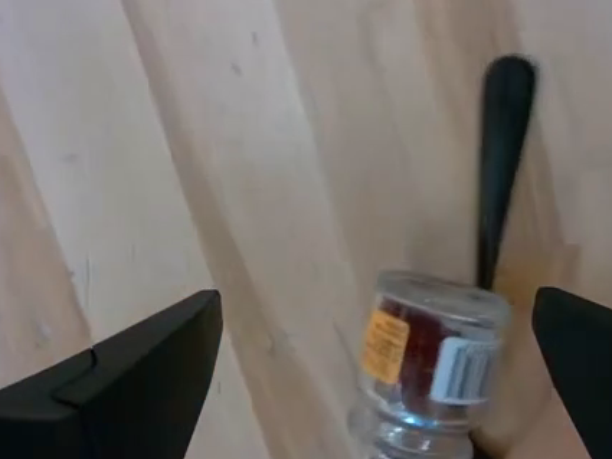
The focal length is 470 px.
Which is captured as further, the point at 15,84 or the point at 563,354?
the point at 15,84

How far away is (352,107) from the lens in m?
0.16

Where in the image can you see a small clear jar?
(426, 366)

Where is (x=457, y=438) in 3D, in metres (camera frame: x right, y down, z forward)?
(0.044, 0.060, 0.131)

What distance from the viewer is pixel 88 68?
0.15 m

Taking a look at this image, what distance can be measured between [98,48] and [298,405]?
0.14 metres

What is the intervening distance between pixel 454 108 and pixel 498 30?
31 millimetres

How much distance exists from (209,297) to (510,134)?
117 millimetres

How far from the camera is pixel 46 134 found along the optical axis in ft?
0.51

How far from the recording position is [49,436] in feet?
0.18

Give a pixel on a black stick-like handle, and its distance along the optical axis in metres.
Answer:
(503, 150), 0.158 metres

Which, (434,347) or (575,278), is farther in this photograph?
(575,278)

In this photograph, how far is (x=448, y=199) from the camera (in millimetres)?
161

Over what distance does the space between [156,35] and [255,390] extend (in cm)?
12.4

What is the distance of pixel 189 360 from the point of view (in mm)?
91

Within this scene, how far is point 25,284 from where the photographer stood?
0.16m

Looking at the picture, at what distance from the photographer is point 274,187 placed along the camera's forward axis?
158 millimetres

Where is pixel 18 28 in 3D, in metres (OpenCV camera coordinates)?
(-0.090, -0.063, 0.151)
